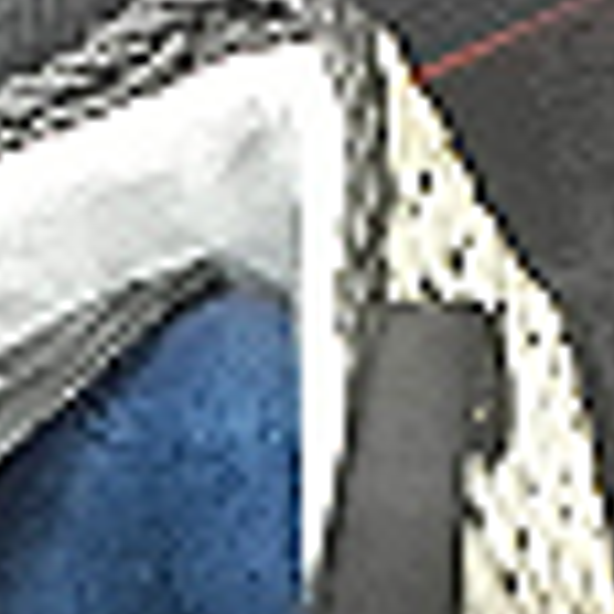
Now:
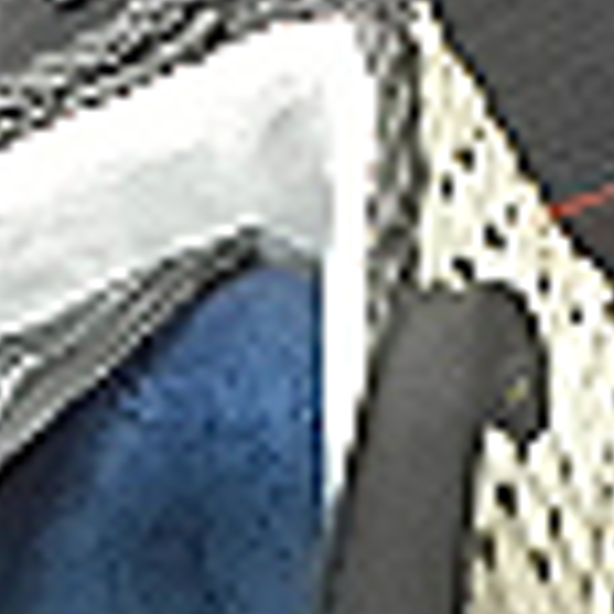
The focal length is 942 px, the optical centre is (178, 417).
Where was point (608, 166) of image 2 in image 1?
[502, 6]
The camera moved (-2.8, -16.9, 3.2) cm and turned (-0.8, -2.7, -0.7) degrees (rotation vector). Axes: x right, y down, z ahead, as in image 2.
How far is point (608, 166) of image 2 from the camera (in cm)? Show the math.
Match in image 1: (502, 6)
Lens distortion: small
Without the rotation = (502, 6) rotated by (0.8, 2.7, 0.7) degrees = (560, -13)
Disparity in y = -13 − 166 = -179 px
Pixels from centre = -13 − 417 = -430 px
Depth = (focal length × move down − pixels from centre × move ahead) ÷ disparity = (942 × (-16.9) − (-430) × 3.2) ÷ (-179) = (-15919.8 − (-1376)) ÷ (-179) = -14543.8 ÷ (-179) = 81.3 cm
